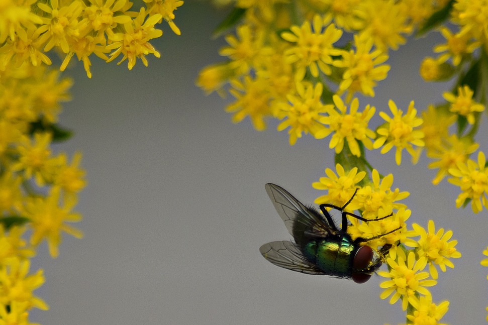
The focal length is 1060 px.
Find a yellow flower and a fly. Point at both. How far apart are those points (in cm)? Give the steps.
Yellow flower: at (52, 219), depth ~ 8.9 cm
Fly: at (321, 240), depth ~ 8.3 cm
Difference across the image ~ 2.3 cm
Depth difference = 8.9 - 8.3 = 0.6 cm
Total distance = sqrt(difference across the image**2 + depth difference**2) = sqrt(2.3**2 + 0.6**2) = 2.4 cm
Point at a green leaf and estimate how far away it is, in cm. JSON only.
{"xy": [50, 128], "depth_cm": 8.9}
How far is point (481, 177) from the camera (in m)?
0.080
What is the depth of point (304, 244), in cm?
8.4
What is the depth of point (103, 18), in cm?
7.4
